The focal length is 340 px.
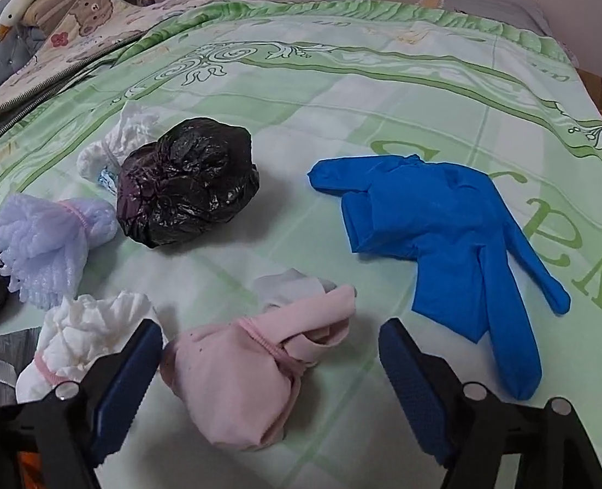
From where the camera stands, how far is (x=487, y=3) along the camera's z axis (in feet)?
2.110

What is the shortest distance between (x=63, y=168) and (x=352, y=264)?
0.307 meters

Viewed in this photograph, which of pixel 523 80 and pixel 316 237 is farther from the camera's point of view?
pixel 523 80

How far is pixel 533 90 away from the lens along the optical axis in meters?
0.277

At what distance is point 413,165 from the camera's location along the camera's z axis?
0.519ft

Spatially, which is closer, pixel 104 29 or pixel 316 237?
pixel 316 237

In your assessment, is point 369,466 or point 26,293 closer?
point 369,466

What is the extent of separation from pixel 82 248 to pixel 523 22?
2.903 feet

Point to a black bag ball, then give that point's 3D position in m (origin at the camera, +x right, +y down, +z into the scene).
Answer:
(188, 184), at (-0.052, -0.028, 0.148)

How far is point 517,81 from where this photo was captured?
0.932 feet

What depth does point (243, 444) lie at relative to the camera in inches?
3.53

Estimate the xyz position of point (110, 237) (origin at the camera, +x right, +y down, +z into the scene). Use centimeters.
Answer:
(-11.5, -0.3, 18.0)

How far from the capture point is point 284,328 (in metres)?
0.104

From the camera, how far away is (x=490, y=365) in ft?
0.383

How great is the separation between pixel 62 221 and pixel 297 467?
6.27 inches

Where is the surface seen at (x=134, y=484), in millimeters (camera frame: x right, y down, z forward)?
(-62, 96, 94)

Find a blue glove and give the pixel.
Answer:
[450, 228]

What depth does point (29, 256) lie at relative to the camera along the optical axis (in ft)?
0.435

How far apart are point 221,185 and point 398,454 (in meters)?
0.135
